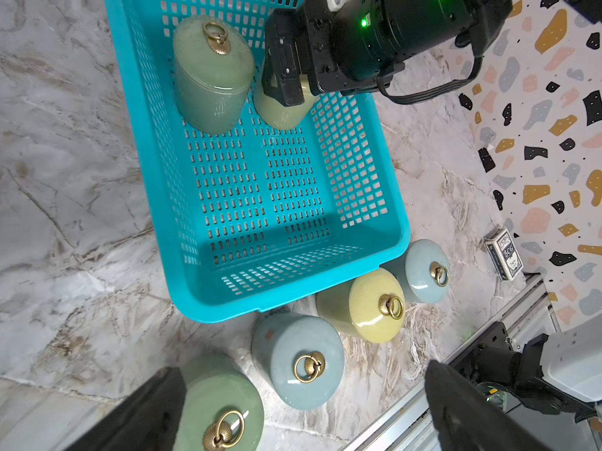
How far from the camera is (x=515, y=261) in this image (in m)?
0.544

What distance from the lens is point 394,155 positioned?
46.9 centimetres

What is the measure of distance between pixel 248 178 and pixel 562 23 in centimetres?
65.3

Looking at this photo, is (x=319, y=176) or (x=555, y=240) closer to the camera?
(x=319, y=176)

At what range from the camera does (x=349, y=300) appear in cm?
27.8

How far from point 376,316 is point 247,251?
6.73 inches

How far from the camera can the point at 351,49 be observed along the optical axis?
8.08 inches

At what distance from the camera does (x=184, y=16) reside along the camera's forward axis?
0.987ft

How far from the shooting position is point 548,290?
23.61 inches

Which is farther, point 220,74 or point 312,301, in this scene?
point 312,301

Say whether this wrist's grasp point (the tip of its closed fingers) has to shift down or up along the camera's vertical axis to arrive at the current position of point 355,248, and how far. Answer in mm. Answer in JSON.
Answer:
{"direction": "up", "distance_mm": 25}

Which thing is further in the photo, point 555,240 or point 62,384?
point 555,240

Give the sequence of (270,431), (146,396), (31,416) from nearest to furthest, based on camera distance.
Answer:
1. (146,396)
2. (31,416)
3. (270,431)

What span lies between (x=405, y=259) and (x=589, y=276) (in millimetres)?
540

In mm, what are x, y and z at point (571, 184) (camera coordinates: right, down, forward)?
(570, -80, 523)

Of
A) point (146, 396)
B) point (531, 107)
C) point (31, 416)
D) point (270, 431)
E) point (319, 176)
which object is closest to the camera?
point (146, 396)

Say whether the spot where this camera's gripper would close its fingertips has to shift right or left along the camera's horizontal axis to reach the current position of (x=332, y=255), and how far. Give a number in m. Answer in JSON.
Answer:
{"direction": "right", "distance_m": 0.035}

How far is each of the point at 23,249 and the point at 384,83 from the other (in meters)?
0.370

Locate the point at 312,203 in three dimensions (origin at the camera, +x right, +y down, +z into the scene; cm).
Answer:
(1.7, -3.0, 37.3)

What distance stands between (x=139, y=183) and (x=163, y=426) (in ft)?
0.880

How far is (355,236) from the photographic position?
0.348 meters

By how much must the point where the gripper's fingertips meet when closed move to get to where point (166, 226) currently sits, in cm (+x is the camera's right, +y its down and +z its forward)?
(-10.5, -5.2, 10.3)

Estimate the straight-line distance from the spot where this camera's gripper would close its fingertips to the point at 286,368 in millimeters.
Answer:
154

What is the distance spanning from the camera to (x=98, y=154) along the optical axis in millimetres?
281

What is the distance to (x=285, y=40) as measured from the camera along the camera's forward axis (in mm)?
222

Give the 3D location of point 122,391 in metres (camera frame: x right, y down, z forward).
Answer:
(-0.176, 0.154, 0.248)

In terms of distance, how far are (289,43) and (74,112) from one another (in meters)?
0.242
